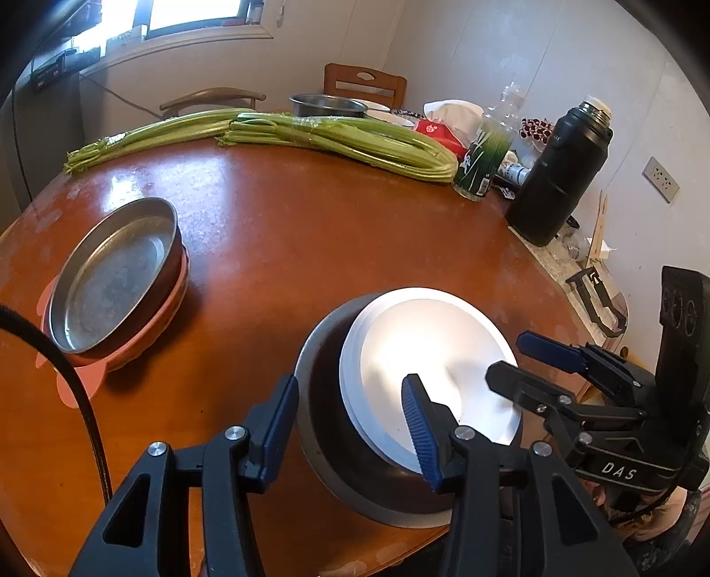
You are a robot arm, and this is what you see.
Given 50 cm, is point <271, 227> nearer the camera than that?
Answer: Yes.
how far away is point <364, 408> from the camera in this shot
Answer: 11.3 cm.
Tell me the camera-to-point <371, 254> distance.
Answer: 26.5 cm.
